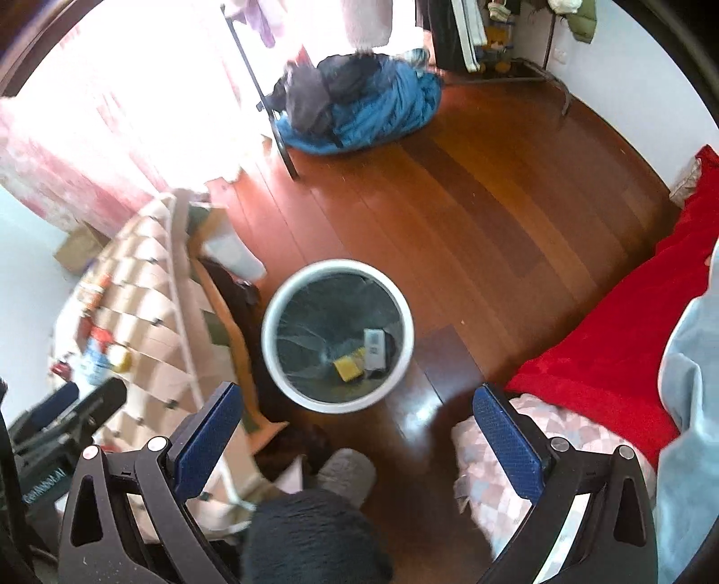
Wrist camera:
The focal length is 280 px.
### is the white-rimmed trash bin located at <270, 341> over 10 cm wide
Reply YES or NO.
YES

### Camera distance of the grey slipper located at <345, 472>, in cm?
Somewhere near 54.3 cm.

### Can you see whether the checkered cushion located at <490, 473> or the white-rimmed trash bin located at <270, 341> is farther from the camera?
The white-rimmed trash bin is further away.

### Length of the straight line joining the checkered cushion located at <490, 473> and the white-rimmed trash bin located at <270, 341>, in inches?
15.2 in

